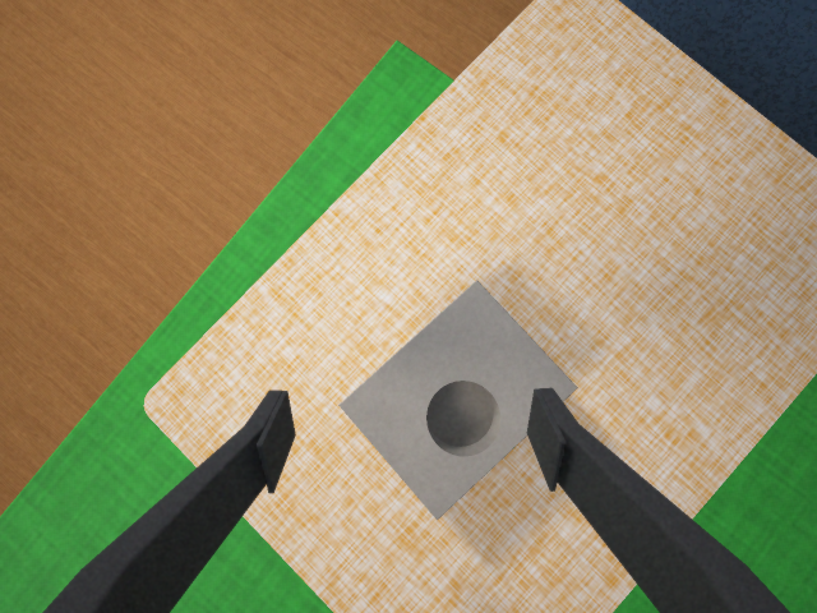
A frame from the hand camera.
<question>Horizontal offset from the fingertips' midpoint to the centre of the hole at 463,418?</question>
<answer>Around 0.029 meters</answer>
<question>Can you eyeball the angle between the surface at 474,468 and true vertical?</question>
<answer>Around 90°</answer>
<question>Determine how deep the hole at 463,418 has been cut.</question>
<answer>Around 0.018 meters</answer>
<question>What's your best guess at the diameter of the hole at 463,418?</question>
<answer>Around 0.038 meters</answer>
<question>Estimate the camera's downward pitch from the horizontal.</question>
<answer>Around 84°</answer>
